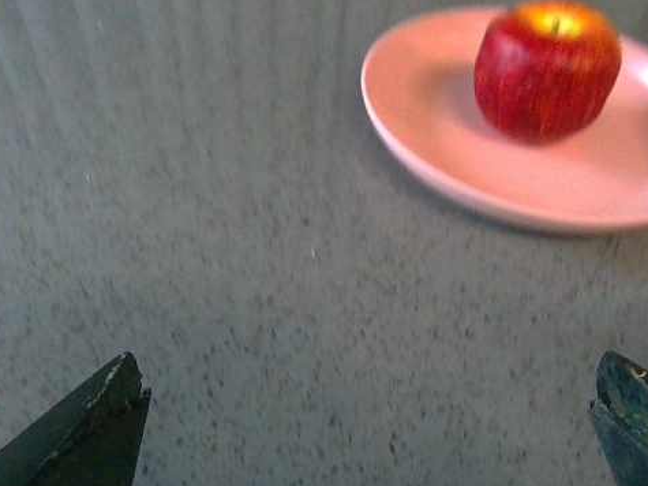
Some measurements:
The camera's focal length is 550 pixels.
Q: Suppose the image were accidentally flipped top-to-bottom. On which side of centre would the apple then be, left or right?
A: right
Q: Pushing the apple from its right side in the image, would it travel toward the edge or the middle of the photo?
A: the middle
